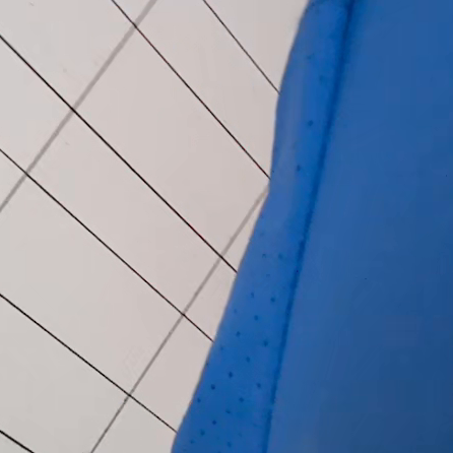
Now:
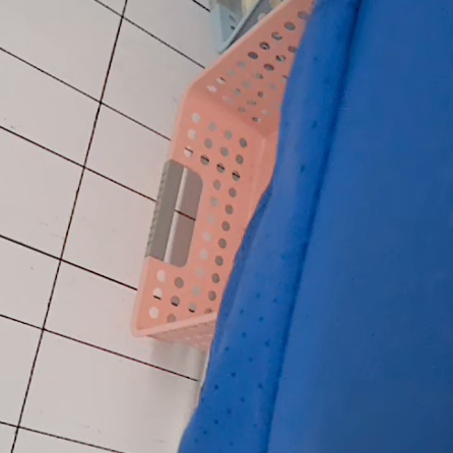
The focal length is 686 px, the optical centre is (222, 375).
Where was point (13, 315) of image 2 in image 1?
[162, 292]
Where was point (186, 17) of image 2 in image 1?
hidden
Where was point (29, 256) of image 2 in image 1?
[195, 243]
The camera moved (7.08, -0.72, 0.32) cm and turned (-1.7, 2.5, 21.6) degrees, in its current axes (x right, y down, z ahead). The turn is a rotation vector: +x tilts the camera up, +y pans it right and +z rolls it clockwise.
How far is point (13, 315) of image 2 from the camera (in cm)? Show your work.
Same point in image 1: (162, 292)
Lens distortion: small, but non-square pixels can throw off triangulation
Estimated depth ≈ 53.7 cm
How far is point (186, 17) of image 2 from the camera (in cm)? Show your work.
Same point in image 1: hidden, so can't triangulate
Estimated depth ≈ 64.4 cm
